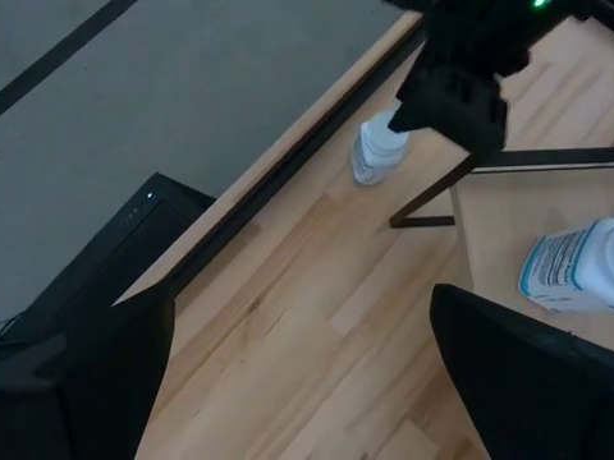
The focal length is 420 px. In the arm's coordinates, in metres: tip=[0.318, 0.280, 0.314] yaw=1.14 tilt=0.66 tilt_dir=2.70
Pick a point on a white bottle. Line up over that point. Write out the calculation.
White bottle: pixel (605, 263)
Going straight down, the gripper lands at: (283, 350)
Error right in the image ≈ 0.164 m
Error up in the image ≈ 0.035 m
Image right, in the arm's axes = (cos(yaw), sin(yaw)) = (cos(1.14), sin(1.14)) = (0.418, 0.909)
Image up, in the arm's axes = (-sin(yaw), cos(yaw)) = (-0.909, 0.418)
Move = error right × image right + error up × image up = 0.164 × (0.418, 0.909) + 0.035 × (-0.909, 0.418) = (0.037, 0.164) m
Goal = tip + move = (0.318, 0.280) + (0.037, 0.164) = (0.355, 0.444) m
Distance to move = √(0.037² + 0.164²) = 0.168 m
Lined up before the move (within 0.02 m)? 0.168 ≥ 0.02, so no
